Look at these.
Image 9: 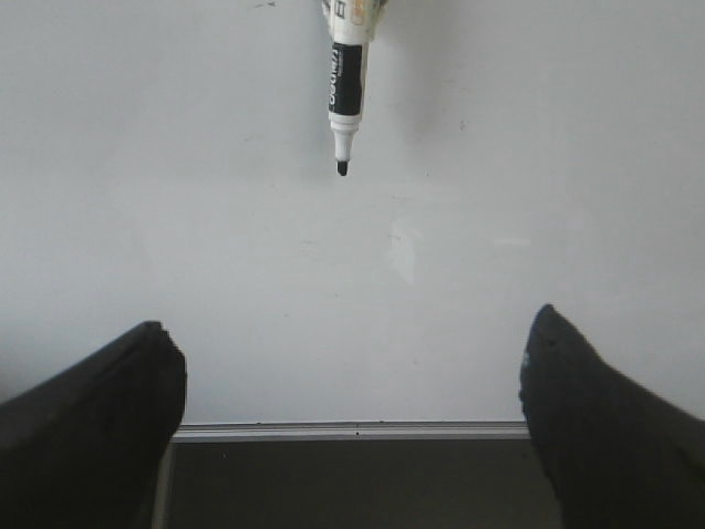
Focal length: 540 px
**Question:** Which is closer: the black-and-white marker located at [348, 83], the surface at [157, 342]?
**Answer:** the surface at [157, 342]

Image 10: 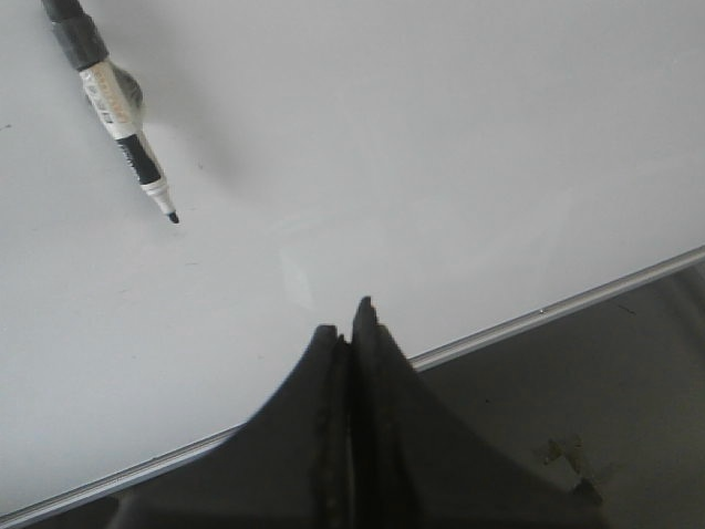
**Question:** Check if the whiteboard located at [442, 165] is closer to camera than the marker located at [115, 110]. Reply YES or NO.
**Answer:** NO

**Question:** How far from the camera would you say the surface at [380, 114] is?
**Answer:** 35.4 cm

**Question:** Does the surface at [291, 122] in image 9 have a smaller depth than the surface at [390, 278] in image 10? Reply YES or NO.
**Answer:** YES

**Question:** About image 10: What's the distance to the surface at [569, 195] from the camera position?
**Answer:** 42.9 cm

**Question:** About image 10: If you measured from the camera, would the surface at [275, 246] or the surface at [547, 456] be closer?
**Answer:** the surface at [275, 246]

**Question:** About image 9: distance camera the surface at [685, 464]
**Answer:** 6.8 cm

